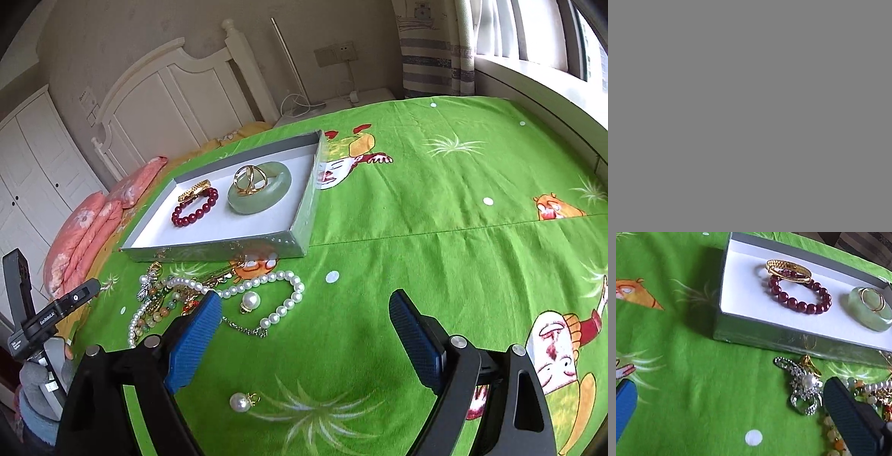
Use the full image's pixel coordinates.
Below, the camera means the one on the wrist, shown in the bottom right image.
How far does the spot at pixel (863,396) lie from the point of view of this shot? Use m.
0.200 meters
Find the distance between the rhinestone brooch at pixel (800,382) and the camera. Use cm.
18.3 centimeters
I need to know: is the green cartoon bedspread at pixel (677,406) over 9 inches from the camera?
No
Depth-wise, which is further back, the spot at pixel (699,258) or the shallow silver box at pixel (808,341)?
The spot at pixel (699,258)
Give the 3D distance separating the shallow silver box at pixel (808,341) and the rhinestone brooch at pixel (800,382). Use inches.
1.4 inches
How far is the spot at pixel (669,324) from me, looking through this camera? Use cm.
18.5 centimeters
